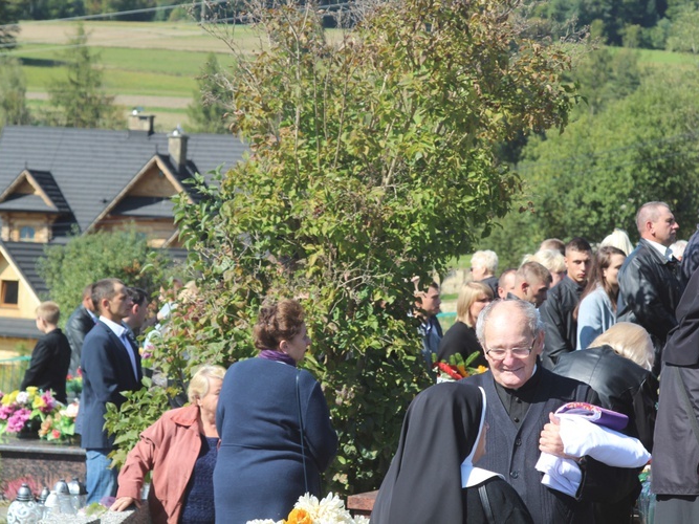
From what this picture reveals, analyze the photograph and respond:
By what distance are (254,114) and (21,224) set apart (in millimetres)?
51896

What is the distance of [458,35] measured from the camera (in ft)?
21.5

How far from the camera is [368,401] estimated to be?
6.37m

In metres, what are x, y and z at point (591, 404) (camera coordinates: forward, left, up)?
(4.09, -0.86, -0.51)

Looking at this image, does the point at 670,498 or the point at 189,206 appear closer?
the point at 670,498

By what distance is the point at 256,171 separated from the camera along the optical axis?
659cm

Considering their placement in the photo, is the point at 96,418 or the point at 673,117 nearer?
the point at 96,418

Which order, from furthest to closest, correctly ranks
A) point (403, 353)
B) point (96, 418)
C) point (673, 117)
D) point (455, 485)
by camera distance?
point (673, 117), point (96, 418), point (403, 353), point (455, 485)

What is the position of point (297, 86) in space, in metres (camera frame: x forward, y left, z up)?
(6.58, 0.30, 1.00)

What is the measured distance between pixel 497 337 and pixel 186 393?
10.7ft

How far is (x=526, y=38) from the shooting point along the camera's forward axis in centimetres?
692

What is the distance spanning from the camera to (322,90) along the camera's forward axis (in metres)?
6.71

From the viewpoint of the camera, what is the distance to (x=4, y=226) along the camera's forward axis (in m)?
55.6

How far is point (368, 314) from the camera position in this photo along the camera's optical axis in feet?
20.7

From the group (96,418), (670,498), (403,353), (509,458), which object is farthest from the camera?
(96,418)

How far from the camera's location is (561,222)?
60941 mm

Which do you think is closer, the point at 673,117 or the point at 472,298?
the point at 472,298

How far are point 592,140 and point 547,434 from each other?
58.5 meters

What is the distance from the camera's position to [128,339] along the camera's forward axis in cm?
794

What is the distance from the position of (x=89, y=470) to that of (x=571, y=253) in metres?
3.78

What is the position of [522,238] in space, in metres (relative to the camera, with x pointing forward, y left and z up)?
(59.32, -8.95, 1.22)

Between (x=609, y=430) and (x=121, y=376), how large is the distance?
4.53m

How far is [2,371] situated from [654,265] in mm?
13890
